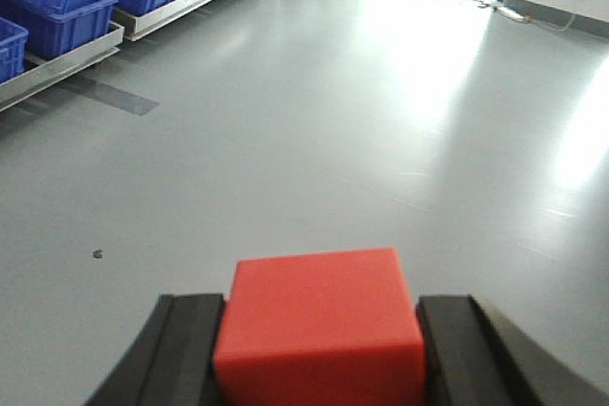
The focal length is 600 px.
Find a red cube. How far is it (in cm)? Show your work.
Pixel: (320, 357)
Endpoints: (215, 365), (424, 365)
Apparent size = 424 - 215 = 209 px
Physical size ≈ 3.2 cm
Distance = focal length * physical size / apparent size = 600 * 3.2 / 209 = 9.2 cm
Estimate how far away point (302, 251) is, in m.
1.739
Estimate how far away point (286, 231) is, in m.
1.812
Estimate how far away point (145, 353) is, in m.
0.096
